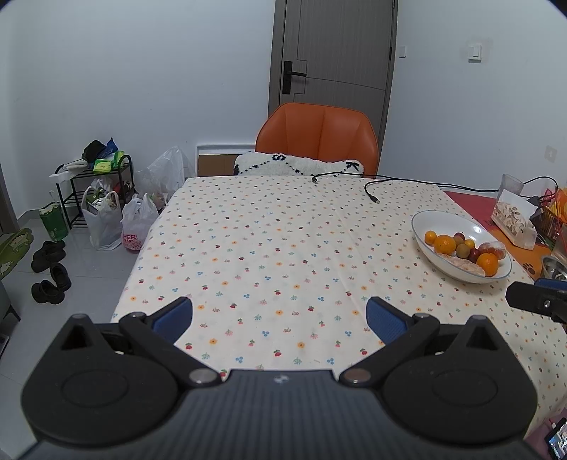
Measured from the camera, the spot at pixel (277, 165) is 0.922 m away.
The scene depth at the floral tablecloth at (269, 248) is 0.392 m.
Between the orange chair at (317, 142) and the rack at (86, 174), the more distant from the lens is the rack.
Between the white bowl at (439, 221) and the spot at pixel (286, 94), the more distant from the lens is the spot at pixel (286, 94).
